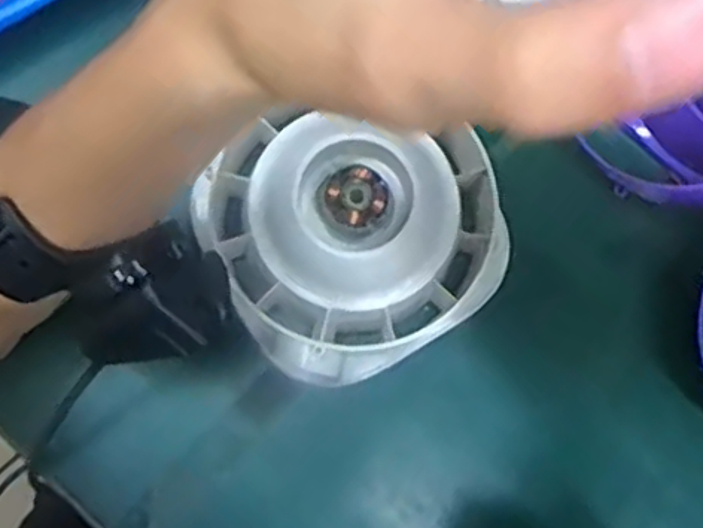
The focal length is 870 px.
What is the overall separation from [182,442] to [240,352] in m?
0.051

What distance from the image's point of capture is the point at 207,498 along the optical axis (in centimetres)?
41.5

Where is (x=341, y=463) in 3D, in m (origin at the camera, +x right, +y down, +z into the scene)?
(-0.005, 0.096, 0.422)

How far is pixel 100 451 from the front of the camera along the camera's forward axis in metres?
0.417

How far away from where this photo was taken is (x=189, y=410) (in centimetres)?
42.5

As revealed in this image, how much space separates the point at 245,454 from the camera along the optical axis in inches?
16.60

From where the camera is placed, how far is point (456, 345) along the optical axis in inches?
17.08

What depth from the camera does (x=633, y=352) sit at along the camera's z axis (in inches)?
17.19

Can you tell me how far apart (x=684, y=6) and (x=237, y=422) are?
0.346 metres

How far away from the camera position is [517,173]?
0.440m

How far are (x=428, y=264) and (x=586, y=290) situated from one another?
0.101 metres

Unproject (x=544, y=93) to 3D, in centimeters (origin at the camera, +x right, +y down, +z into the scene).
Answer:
(2.7, -2.4, 12.2)

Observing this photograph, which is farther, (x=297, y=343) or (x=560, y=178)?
(x=560, y=178)

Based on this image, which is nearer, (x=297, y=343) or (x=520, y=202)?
(x=297, y=343)

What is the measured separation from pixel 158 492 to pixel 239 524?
4.1cm

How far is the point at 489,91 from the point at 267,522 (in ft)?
1.087

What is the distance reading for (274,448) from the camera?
0.422m

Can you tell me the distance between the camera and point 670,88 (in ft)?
0.385

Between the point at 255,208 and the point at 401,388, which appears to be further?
the point at 401,388

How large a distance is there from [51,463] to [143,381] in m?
0.056

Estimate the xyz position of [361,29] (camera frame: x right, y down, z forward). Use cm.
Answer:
(0.2, -4.0, 14.7)
